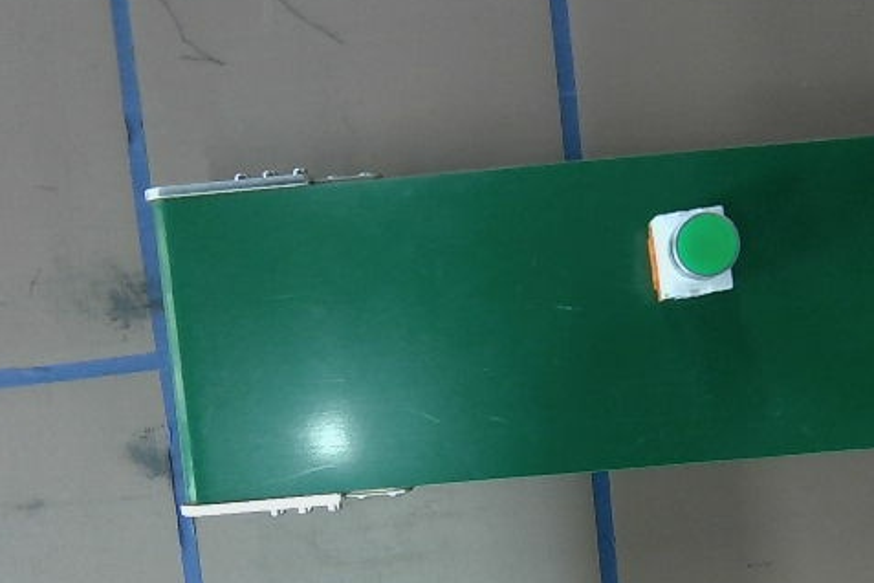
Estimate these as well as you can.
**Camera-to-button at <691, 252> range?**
37.0 cm.

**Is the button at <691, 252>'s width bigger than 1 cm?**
Yep.

